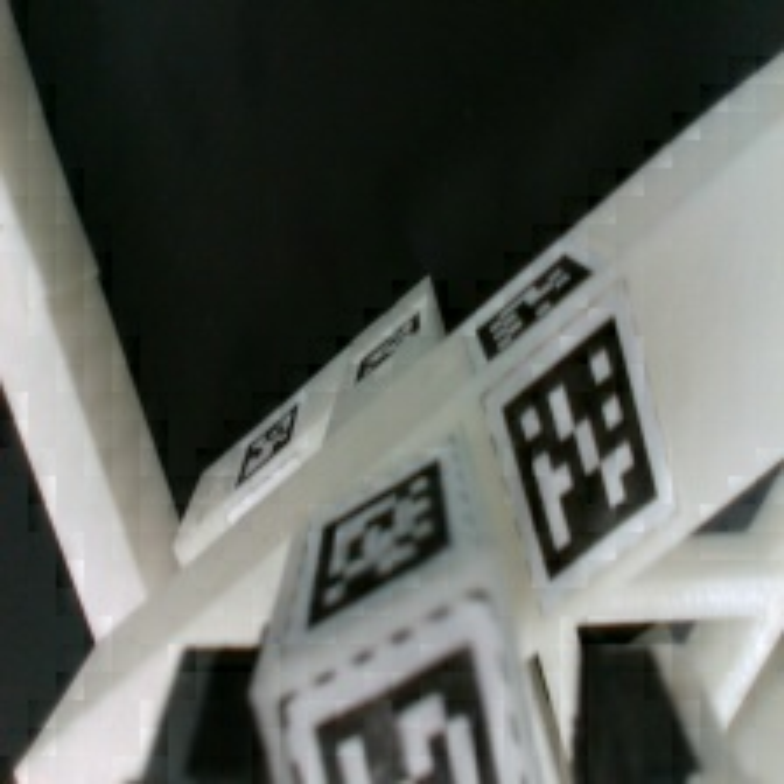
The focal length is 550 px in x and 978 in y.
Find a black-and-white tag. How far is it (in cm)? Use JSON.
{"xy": [435, 698], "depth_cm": 6.2}
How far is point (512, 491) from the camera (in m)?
0.095
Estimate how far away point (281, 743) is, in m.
0.063
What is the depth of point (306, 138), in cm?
18.7
